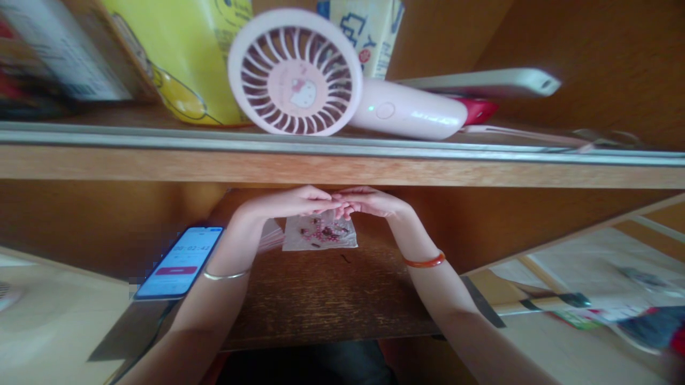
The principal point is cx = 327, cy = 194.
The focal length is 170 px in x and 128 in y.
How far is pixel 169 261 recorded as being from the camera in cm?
29.6

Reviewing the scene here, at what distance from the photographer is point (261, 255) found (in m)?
0.358

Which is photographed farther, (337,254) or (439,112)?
(337,254)

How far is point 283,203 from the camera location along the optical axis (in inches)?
8.61

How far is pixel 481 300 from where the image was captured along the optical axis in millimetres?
306

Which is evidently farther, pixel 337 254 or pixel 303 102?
pixel 337 254

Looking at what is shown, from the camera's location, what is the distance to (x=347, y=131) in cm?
12.7

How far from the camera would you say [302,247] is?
0.380 meters

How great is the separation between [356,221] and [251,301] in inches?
11.96

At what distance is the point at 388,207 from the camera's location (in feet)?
0.868

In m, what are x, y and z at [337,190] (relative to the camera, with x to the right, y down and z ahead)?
(0.017, -0.008, 0.284)

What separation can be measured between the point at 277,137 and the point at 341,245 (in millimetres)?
363

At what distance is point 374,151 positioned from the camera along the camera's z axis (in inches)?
3.61

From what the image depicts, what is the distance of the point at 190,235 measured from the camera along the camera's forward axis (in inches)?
13.61

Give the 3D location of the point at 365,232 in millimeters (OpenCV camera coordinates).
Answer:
(96, 129, 430)

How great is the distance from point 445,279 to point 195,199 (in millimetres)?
513

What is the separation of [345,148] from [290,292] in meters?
0.349

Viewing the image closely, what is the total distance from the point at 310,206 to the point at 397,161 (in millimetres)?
157

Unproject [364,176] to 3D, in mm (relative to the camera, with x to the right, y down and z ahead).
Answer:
(23, -14, 102)

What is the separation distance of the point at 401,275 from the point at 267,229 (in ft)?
1.013
